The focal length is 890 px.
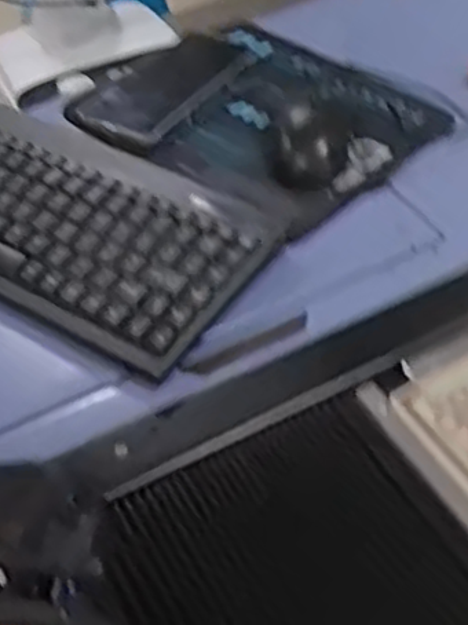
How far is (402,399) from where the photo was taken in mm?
511

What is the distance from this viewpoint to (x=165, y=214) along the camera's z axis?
582 mm

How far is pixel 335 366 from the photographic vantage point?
530 millimetres

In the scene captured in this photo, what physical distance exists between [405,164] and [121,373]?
271 mm

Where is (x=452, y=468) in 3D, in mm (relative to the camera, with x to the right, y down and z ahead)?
(113, 80, 477)

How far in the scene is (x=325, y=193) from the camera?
633 mm

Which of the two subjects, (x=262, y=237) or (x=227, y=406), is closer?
(x=227, y=406)

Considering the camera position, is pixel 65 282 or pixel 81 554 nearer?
pixel 81 554

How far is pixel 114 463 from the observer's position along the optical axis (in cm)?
48.9

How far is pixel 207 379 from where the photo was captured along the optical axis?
0.523 meters

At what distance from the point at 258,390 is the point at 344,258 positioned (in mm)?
117

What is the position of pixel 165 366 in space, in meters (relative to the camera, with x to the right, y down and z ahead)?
(-0.039, 0.031, 0.514)

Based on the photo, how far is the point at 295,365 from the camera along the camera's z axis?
20.91 inches

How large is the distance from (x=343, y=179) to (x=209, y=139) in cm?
11.7

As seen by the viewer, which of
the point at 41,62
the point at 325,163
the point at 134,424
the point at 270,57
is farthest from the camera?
the point at 41,62

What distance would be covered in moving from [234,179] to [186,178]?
37 mm

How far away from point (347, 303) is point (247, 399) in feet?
0.317

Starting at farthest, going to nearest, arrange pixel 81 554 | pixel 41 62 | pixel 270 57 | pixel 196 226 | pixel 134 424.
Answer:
pixel 41 62, pixel 270 57, pixel 196 226, pixel 134 424, pixel 81 554

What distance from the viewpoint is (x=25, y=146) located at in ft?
2.104

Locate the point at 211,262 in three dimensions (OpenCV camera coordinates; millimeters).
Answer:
(-14, -31, 553)

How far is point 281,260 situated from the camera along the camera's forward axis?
0.572 meters

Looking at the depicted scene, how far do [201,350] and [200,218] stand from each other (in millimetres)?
97
